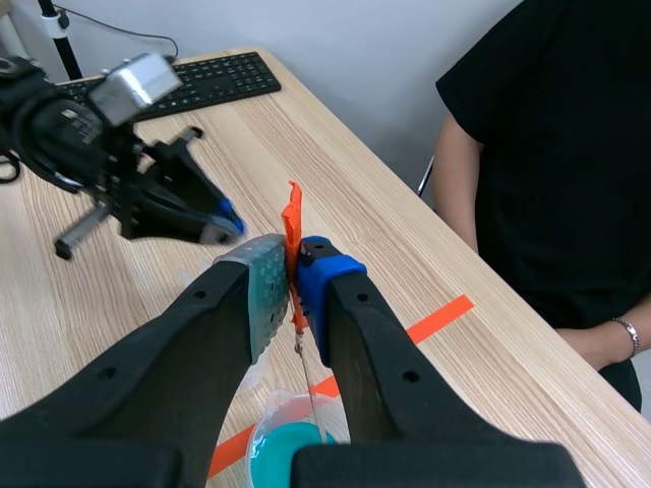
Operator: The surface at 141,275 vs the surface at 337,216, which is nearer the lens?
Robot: surface at 141,275
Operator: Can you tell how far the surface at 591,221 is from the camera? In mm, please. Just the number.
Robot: 569
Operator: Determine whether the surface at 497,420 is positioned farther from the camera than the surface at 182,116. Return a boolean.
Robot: False
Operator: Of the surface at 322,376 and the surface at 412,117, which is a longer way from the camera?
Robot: surface at 412,117
